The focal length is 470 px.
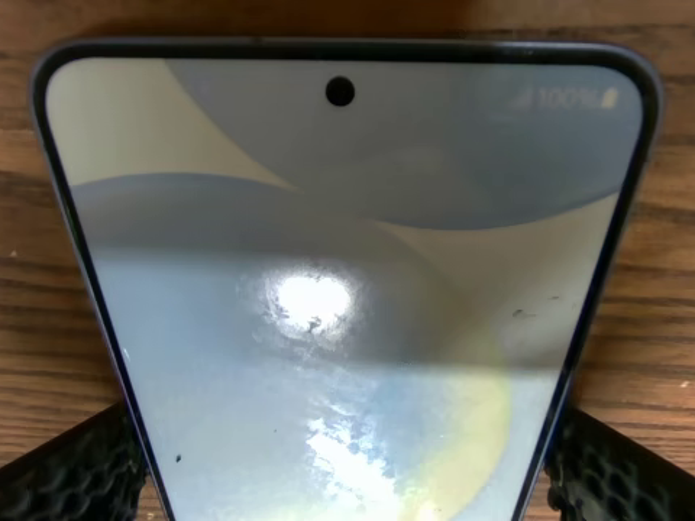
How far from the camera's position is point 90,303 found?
82 millimetres

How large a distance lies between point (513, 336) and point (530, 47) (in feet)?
0.14

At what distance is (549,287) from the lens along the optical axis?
68 mm

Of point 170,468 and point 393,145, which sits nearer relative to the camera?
point 393,145

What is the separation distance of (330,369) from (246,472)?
33 millimetres

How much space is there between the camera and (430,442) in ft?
0.28

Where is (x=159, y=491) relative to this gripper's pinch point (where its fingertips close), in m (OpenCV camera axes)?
(-0.040, 0.015, 0.004)

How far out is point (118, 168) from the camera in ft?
0.20

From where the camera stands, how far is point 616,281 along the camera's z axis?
0.08 m

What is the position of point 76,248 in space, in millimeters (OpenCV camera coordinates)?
(-40, -2, 70)

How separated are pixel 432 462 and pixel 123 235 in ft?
0.22

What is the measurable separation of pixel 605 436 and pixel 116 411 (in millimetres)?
87

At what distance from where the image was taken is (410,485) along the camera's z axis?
0.09m

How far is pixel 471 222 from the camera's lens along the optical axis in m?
0.06

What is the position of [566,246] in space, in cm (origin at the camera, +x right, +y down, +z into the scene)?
(3.0, -0.2, 6.4)

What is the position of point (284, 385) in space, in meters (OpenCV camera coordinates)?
(-0.011, 0.021, 0.080)

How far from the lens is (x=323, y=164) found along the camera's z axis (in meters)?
0.06

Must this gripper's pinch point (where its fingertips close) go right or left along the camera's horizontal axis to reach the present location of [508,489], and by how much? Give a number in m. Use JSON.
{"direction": "right", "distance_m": 0.032}

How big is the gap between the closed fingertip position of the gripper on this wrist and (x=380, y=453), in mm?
10

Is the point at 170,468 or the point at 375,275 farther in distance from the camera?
the point at 170,468

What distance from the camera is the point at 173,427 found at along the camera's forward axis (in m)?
0.09

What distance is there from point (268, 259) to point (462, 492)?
0.206 feet

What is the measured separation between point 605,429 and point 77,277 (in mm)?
93
